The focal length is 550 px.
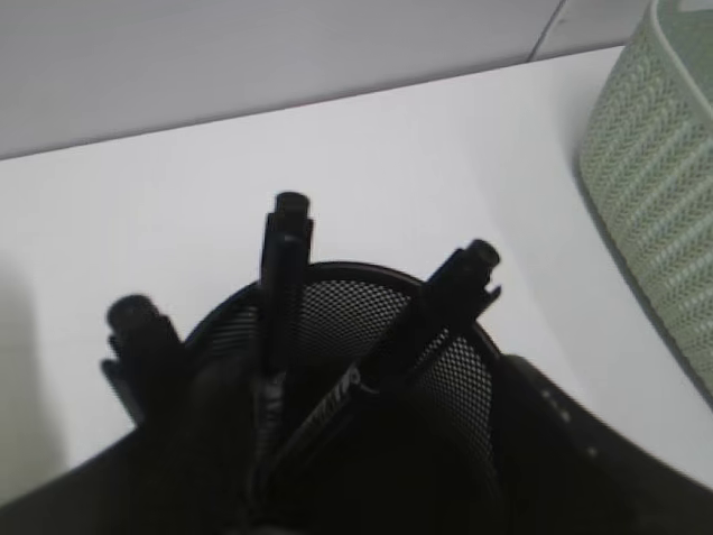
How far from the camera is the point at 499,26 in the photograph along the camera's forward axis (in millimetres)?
300

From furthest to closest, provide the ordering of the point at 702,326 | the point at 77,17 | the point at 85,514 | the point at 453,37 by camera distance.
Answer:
the point at 453,37 → the point at 702,326 → the point at 77,17 → the point at 85,514

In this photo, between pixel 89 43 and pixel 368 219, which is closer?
pixel 89 43

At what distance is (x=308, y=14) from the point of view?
0.787 ft

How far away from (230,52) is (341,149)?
70 mm

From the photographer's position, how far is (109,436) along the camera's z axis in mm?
205

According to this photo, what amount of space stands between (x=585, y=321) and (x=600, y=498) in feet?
0.66

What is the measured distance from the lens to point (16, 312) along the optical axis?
0.719 ft

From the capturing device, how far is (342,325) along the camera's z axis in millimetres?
155

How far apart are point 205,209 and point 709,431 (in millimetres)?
241

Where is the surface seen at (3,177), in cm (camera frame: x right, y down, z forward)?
(-15.4, -3.9, 24.1)

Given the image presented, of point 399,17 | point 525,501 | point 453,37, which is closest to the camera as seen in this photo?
point 525,501

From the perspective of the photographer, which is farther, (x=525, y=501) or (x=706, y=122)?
(x=706, y=122)

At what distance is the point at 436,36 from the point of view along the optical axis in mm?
287

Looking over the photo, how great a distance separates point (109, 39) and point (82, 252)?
0.09 metres

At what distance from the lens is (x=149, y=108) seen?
252 mm

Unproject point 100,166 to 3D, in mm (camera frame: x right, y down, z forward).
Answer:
(-116, -46, 250)

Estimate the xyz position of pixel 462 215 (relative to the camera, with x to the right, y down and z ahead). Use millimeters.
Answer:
(53, -26, 273)

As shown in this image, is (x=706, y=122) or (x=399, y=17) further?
(x=399, y=17)

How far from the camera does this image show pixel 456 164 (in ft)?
0.94

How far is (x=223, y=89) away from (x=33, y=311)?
126 mm

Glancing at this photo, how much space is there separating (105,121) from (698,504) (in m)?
0.26

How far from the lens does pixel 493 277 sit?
10.26 inches
